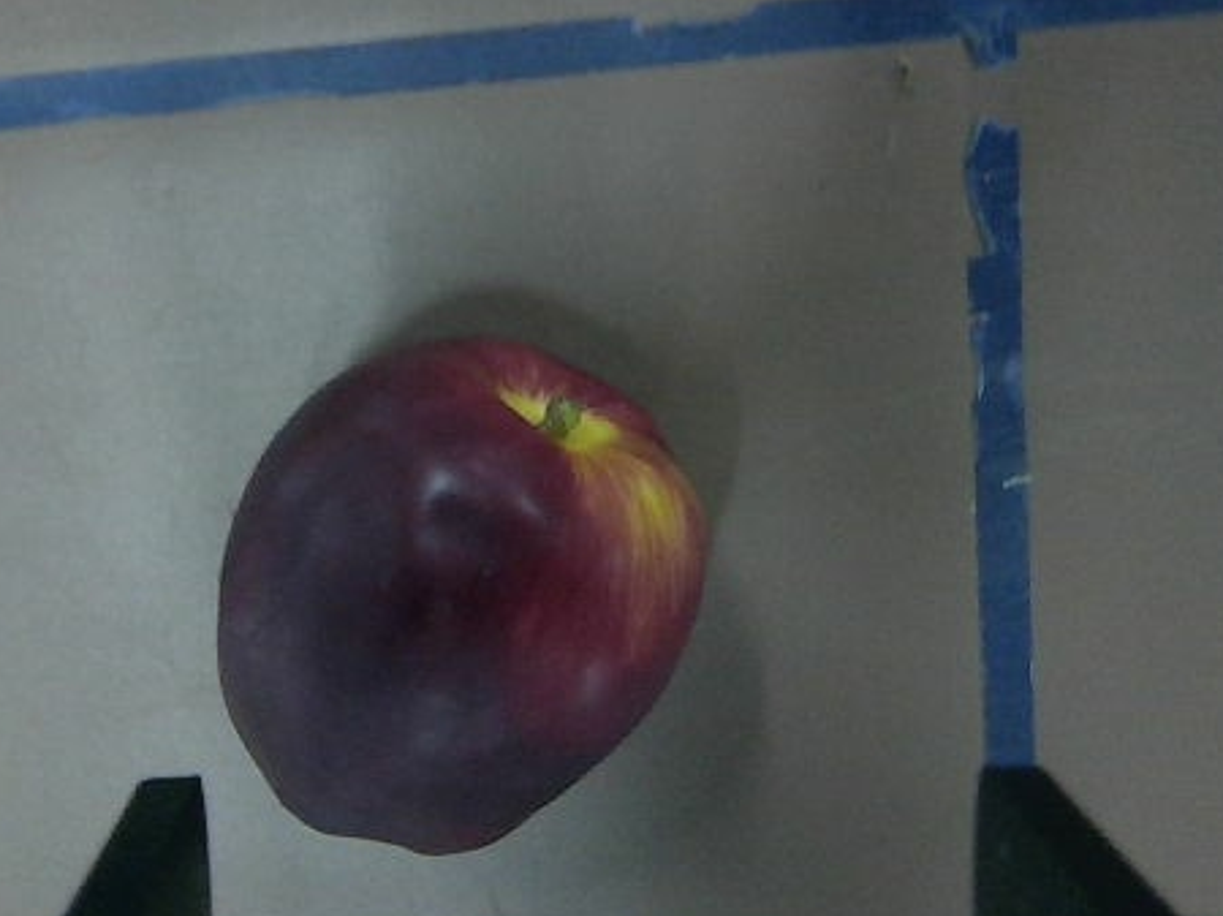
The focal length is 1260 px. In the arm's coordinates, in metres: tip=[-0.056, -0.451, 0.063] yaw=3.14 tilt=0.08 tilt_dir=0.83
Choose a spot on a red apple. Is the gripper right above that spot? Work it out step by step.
Red apple: at (457, 629)
Going straight down, the gripper lands at: (579, 686)
Offset right in the picture ≈ -0.018 m
Offset up in the picture ≈ 0.010 m
Picture right, in the arm's axes = (cos(yaw), sin(yaw)) = (cos(3.14), sin(3.14)) = (-1.000, 0.002)
Picture up, in the arm's axes = (-sin(yaw), cos(yaw)) = (-0.002, -1.000)
Move = offset right · picture right + offset up · picture up = -0.018 · (-1.000, 0.002) + 0.010 · (-0.002, -1.000) = (0.018, -0.010) m
New position = tip + move = (-0.056, -0.451) + (0.018, -0.010) = (-0.038, -0.461) m
Length of the move = √(0.018² + (-0.010)²) = 0.021 m
Lined up (within 0.02 m)? 0.021 ≥ 0.02, so no
